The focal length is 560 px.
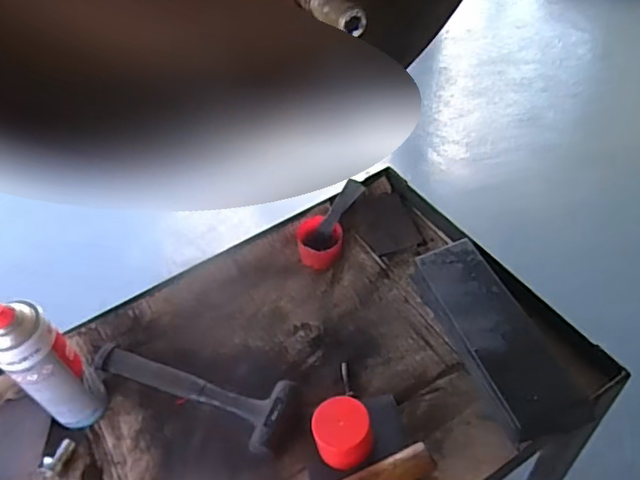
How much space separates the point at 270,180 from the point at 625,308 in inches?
51.77

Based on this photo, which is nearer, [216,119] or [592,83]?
[216,119]

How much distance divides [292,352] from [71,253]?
1537 millimetres

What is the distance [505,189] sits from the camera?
2094 mm

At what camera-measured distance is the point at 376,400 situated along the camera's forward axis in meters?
0.681

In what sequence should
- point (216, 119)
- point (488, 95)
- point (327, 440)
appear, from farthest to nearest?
point (488, 95) → point (216, 119) → point (327, 440)

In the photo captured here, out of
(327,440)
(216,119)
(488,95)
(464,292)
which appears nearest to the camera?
(327,440)

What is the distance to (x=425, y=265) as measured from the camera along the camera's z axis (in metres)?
0.751

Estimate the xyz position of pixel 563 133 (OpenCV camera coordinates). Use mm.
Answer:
(926, -405, 2131)

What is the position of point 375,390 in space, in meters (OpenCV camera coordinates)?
(0.068, 0.185, 0.690)

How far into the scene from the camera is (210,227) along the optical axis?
1977mm

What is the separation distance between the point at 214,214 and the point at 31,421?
1359 mm

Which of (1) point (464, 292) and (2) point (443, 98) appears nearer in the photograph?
(1) point (464, 292)

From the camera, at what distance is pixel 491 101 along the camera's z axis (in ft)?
7.602

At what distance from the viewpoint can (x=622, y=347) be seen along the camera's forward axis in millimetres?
1925

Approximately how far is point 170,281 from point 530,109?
1.920m

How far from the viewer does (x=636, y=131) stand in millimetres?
1990

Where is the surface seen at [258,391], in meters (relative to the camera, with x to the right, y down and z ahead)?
(-0.078, 0.192, 0.711)

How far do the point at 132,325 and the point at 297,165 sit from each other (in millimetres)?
1337

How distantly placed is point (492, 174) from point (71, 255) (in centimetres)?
156.7

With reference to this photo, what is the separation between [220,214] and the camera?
2021 mm

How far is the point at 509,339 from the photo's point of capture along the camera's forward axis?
2.132ft

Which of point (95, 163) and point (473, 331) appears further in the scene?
point (95, 163)
